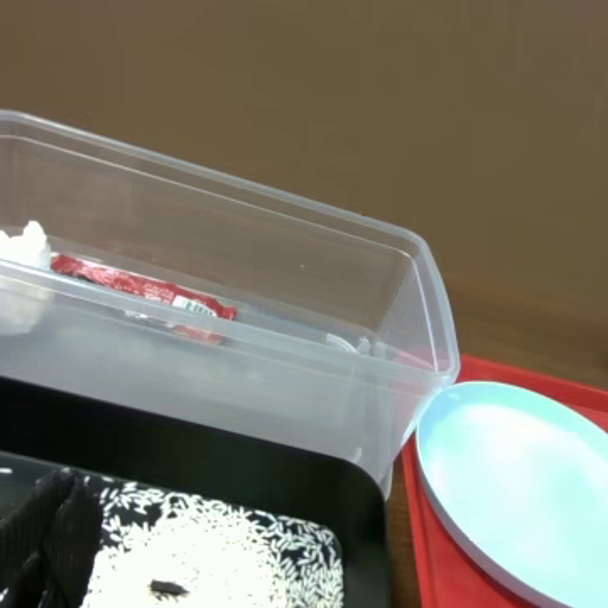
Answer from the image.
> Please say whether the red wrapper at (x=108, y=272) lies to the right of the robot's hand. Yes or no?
no
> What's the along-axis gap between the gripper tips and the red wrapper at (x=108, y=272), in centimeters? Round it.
30 cm
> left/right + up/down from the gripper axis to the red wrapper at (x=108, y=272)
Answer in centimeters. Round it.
19 cm left and 8 cm down
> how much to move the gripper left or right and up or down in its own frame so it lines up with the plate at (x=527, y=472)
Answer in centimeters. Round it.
11 cm right and 20 cm down
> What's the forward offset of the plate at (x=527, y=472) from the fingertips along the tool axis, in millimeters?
217 mm
